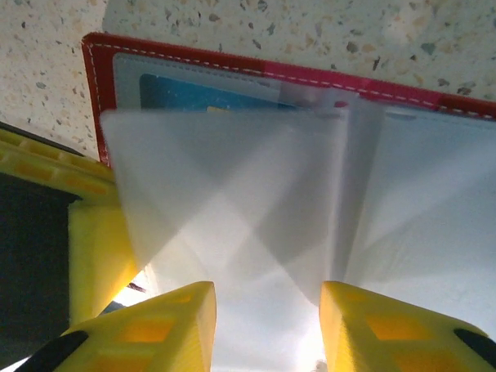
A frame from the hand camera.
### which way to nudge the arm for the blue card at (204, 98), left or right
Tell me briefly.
Left, no doubt.

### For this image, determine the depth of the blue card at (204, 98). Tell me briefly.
Roughly 8.9 cm.

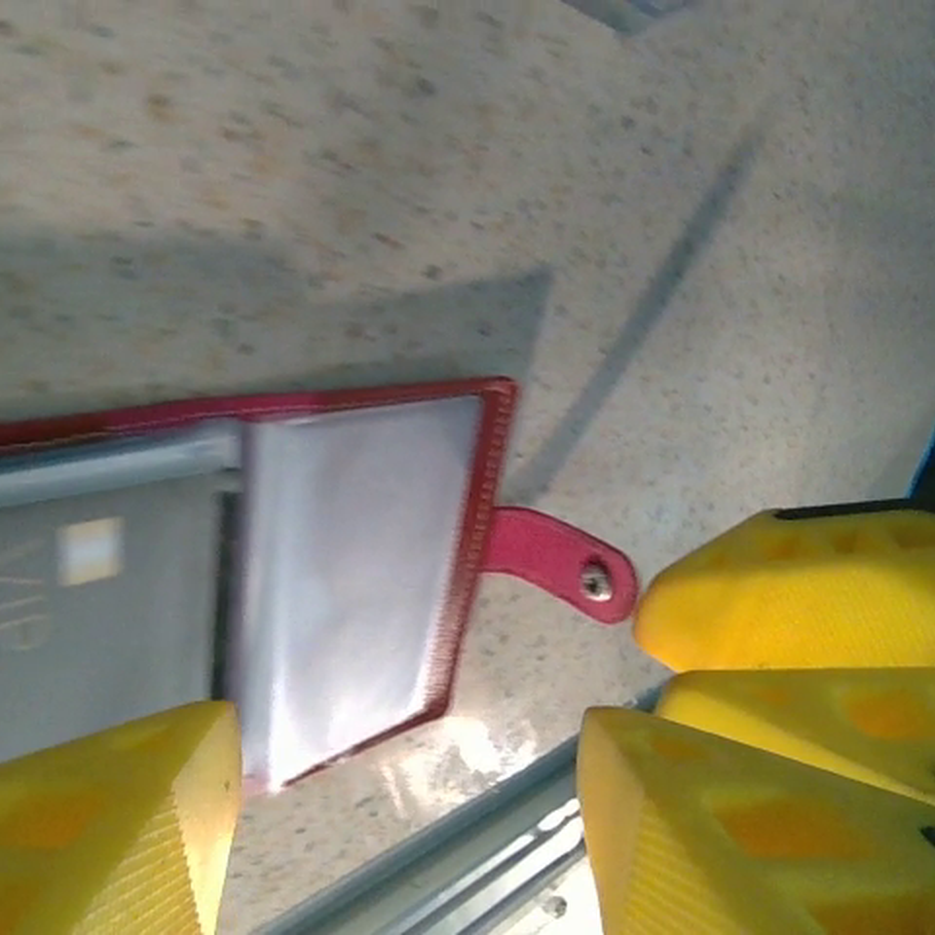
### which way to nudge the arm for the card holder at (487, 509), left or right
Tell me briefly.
Right, no doubt.

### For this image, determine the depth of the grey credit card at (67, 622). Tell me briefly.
Roughly 12.3 cm.

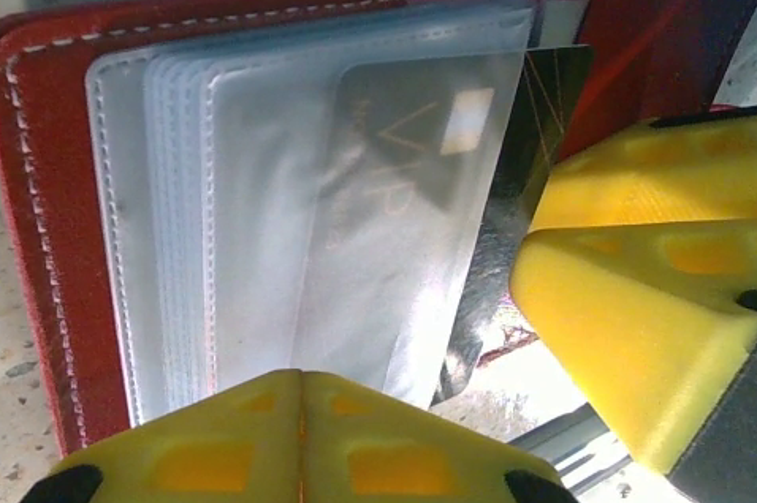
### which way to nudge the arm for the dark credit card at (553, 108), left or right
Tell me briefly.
Right, no doubt.

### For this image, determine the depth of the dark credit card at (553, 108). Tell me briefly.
Roughly 11.0 cm.

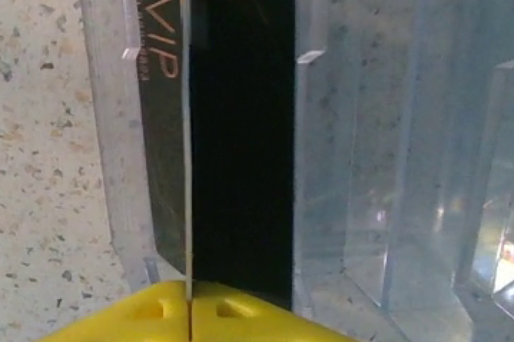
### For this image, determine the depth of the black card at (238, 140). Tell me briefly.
Roughly 9.1 cm.

